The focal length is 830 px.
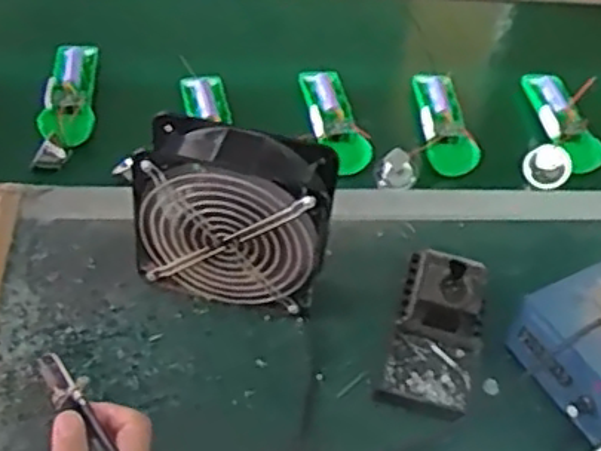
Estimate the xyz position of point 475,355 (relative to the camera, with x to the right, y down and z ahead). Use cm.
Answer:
(13.6, 10.1, 64.1)

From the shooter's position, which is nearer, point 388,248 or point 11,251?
point 11,251

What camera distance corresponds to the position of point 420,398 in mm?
613

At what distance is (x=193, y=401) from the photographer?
0.583 metres

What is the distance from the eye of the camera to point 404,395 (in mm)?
614

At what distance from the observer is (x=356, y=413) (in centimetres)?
60.1

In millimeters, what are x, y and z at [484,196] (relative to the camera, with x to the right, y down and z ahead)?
(176, -28, 791)

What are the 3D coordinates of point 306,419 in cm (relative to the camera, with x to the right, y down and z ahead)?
(0.4, 13.8, 59.0)

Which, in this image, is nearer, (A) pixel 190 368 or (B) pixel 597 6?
(A) pixel 190 368

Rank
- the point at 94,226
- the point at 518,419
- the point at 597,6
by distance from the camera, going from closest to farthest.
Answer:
1. the point at 518,419
2. the point at 94,226
3. the point at 597,6

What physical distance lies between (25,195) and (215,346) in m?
0.203

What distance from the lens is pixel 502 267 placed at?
2.344 feet

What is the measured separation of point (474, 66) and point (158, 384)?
2.366ft

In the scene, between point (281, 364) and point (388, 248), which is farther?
point (388, 248)

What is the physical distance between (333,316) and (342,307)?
1.3cm

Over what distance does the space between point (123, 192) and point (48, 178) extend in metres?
0.069

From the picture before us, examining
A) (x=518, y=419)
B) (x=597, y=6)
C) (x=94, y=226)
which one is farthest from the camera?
(x=597, y=6)

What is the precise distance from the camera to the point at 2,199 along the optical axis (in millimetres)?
659

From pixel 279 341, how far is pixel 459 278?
0.146 metres

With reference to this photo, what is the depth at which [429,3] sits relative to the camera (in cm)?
108.5

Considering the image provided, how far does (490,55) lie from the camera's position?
3.694ft

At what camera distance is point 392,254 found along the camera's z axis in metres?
0.718

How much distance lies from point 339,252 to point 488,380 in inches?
6.46
